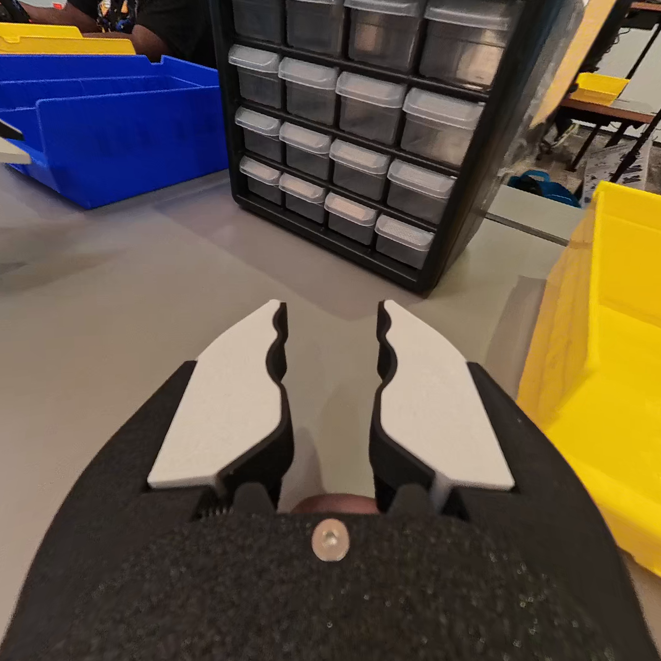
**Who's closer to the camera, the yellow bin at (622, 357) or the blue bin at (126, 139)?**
yellow bin

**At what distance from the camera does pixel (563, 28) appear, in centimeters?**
19.6

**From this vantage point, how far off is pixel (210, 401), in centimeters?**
7.9

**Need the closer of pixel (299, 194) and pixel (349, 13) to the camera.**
pixel (349, 13)

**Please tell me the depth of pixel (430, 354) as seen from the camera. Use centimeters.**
9.5

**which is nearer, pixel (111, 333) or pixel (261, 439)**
pixel (261, 439)

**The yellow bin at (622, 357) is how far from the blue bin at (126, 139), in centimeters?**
53.2

